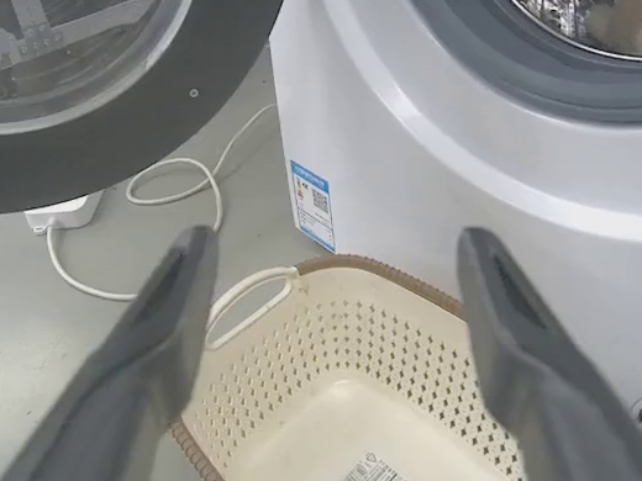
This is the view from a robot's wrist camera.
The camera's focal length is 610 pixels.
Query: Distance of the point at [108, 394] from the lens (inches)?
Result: 3.0
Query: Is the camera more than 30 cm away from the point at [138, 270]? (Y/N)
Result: Y.
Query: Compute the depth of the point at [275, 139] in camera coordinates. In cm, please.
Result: 101.8
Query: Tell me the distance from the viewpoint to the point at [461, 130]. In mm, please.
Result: 503
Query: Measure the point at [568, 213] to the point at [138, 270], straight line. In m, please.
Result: 0.555
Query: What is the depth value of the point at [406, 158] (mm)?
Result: 546
